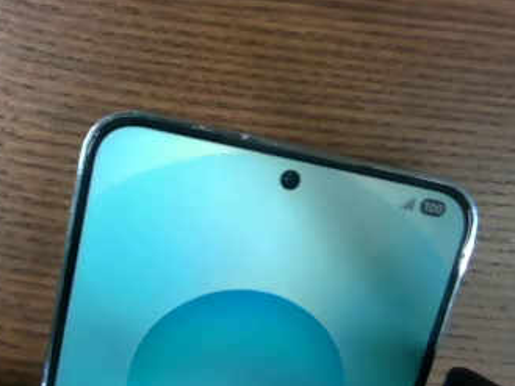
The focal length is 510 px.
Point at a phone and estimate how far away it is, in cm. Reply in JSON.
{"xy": [266, 260], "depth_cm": 9.0}
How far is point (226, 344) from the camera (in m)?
0.093
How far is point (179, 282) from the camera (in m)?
0.090
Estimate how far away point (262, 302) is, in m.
0.092
